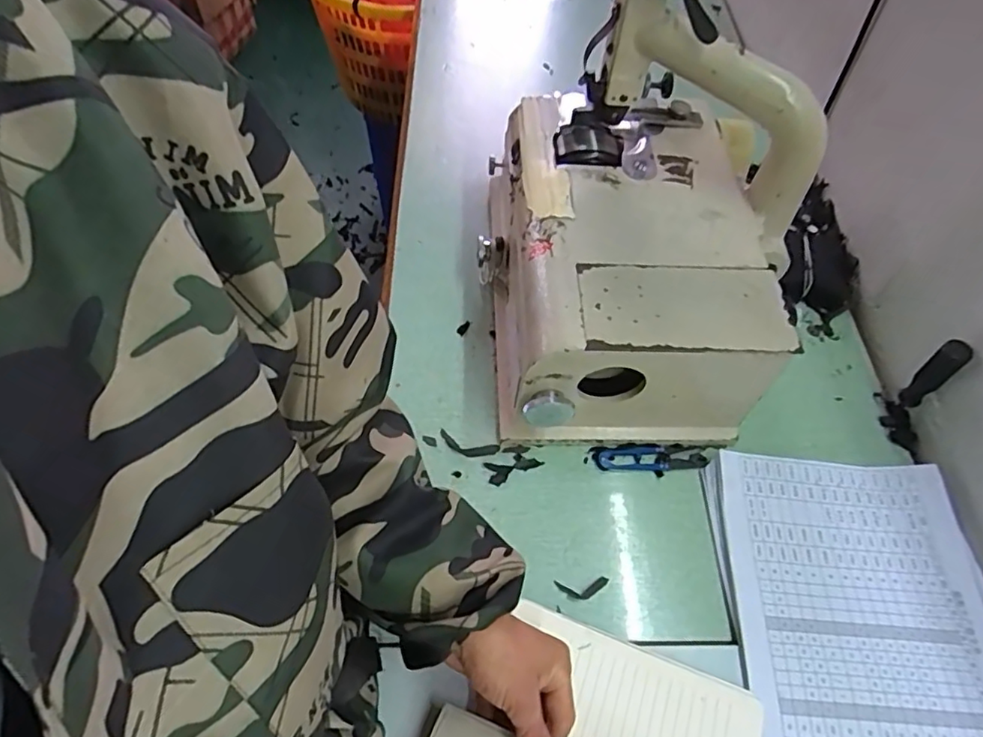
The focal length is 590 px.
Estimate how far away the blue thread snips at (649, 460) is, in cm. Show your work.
Endpoints: (588, 454), (709, 462)
Actual size ≈ 11.7 cm
Apparent size = √((709 − 588)² + (462 − 454)²) = 121 px
Distance from the camera = focal length × actual size / apparent size = 590 × 11.7 / 121 = 57.0 cm
